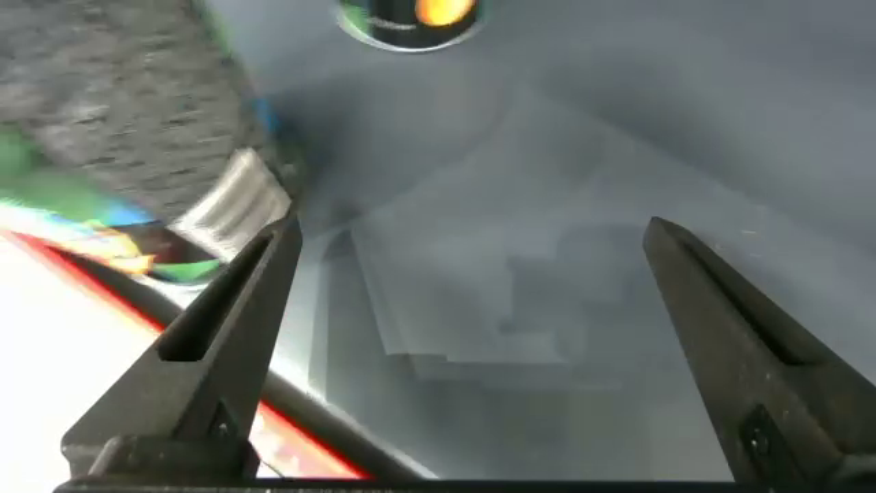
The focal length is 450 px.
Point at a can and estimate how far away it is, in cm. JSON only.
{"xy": [415, 26], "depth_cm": 16.8}
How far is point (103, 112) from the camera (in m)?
0.078
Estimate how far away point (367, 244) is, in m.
0.149
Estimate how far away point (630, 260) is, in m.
0.149
